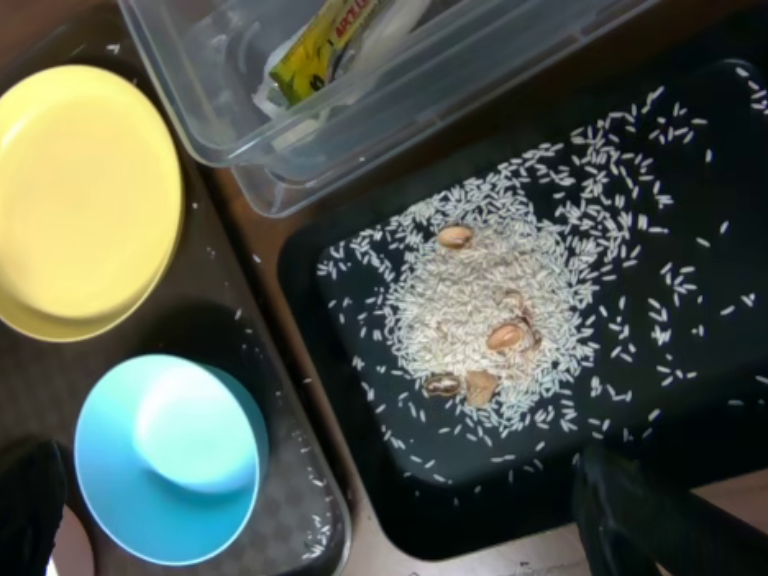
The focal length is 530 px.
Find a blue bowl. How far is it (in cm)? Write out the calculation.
Pixel: (173, 442)
Edges: (76, 433), (258, 487)
Size in pixels = √((258 - 76)² + (487 - 433)²) = 190 px
True size ≈ 11.8 cm
Depth = focal length × true size / size in pixels = 530 × 11.8 / 190 = 32.9 cm
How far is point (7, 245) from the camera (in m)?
0.39
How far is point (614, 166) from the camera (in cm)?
27.5
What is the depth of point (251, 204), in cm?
32.9
